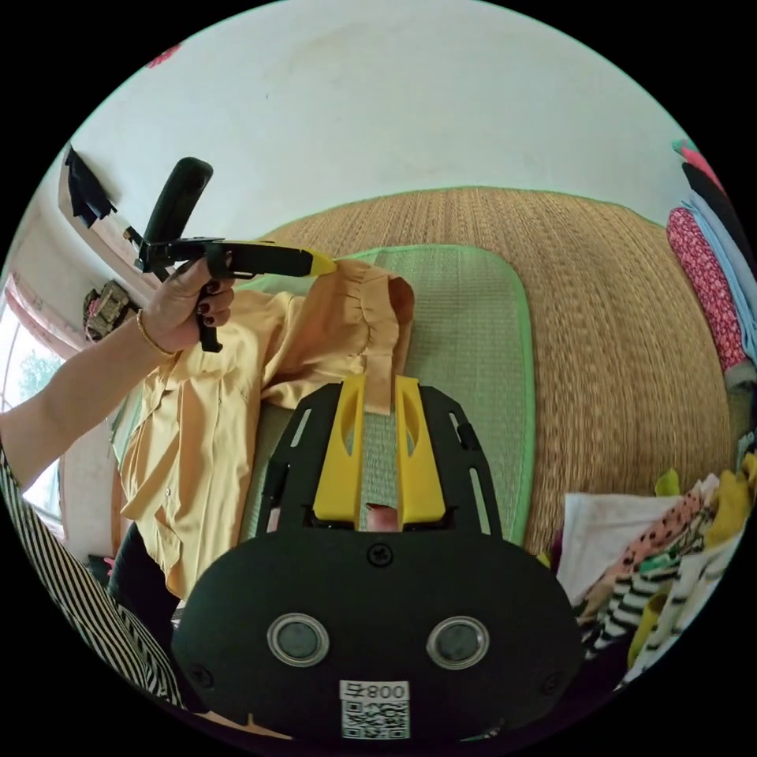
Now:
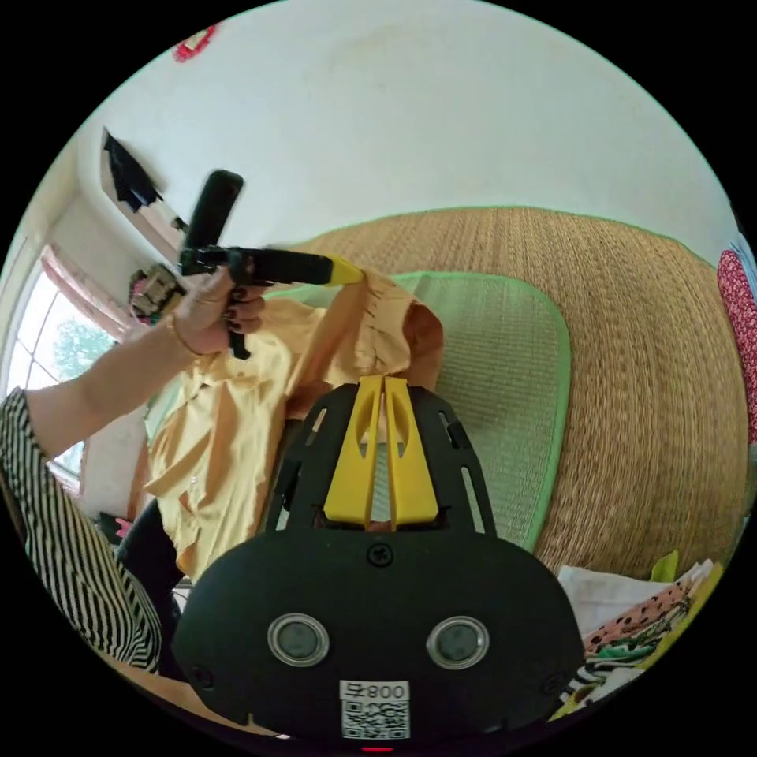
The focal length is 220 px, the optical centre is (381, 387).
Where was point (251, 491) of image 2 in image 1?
[230, 489]
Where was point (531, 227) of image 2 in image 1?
[480, 203]
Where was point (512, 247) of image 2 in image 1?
[463, 220]
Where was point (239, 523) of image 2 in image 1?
[220, 526]
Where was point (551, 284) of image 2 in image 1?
[501, 247]
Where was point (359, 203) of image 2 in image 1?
[312, 194]
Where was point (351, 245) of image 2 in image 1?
[306, 234]
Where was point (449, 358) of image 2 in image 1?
[414, 318]
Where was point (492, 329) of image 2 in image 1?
[451, 289]
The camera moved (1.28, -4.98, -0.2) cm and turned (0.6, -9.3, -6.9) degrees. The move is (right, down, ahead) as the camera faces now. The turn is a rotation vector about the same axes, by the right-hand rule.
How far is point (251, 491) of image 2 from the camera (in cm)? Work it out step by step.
In image 1: (230, 489)
Lens distortion: too large to triangulate
Depth by eye ≈ 35.7 cm
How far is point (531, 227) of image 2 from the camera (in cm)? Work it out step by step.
In image 1: (480, 203)
Lens distortion: too large to triangulate
Depth by eye ≈ 38.0 cm
